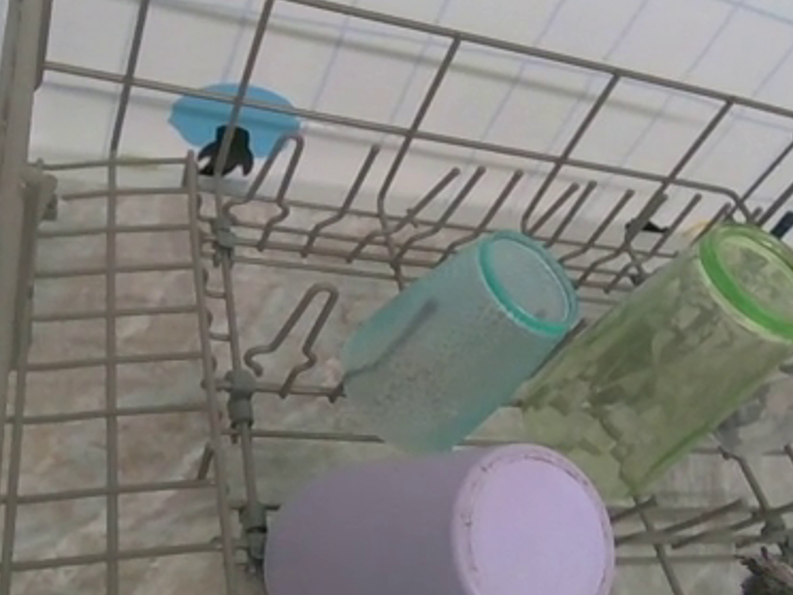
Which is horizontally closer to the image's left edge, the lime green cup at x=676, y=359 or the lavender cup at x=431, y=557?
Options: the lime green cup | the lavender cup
the lavender cup
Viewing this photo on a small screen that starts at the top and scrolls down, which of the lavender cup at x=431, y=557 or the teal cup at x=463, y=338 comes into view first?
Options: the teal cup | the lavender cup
the teal cup
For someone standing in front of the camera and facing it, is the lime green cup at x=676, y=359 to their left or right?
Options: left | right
left
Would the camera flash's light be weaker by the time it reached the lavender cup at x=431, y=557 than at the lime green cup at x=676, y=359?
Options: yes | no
no
